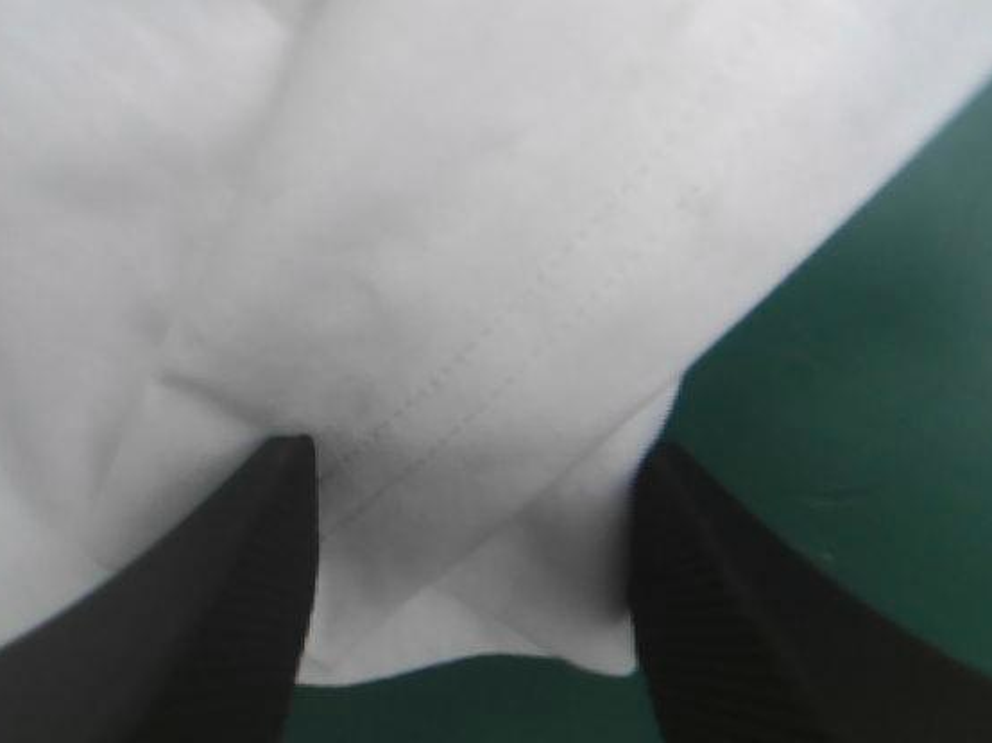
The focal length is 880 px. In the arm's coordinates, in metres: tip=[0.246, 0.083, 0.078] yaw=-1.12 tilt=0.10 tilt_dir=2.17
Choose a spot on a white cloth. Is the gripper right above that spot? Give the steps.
White cloth: pixel (403, 174)
Spot straight below the gripper: (473, 504)
Error right in the image ≈ -0.010 m
Error up in the image ≈ 0.047 m
Image right, in the arm's axes = (cos(yaw), sin(yaw)) = (cos(-1.12), sin(-1.12)) = (0.436, -0.900)
Image up, in the arm's axes = (-sin(yaw), cos(yaw)) = (0.900, 0.436)
Move = error right × image right + error up × image up = -0.010 × (0.436, -0.900) + 0.047 × (0.900, 0.436) = (0.038, 0.029) m
Target = tip + move = (0.246, 0.083) + (0.038, 0.029) = (0.284, 0.112) m
Length of the move = √(0.038² + 0.029²) = 0.048 m
Lined up (within 0.02 m)? 0.048 ≥ 0.02, so no
